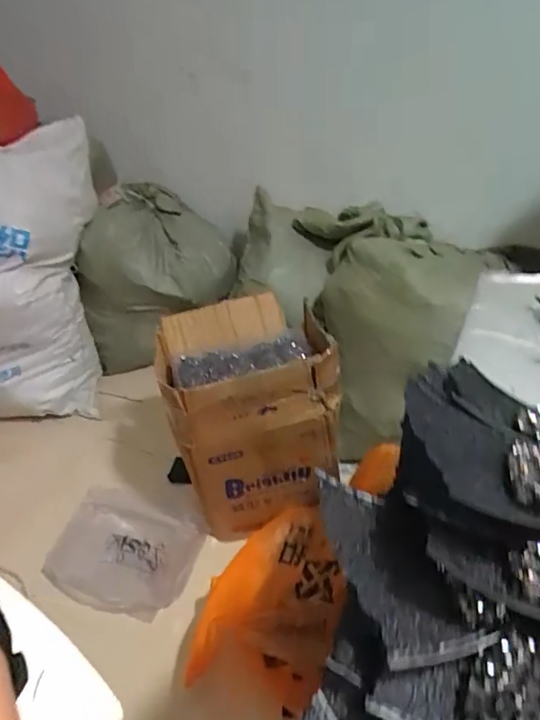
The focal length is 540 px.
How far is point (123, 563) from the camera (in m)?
1.139
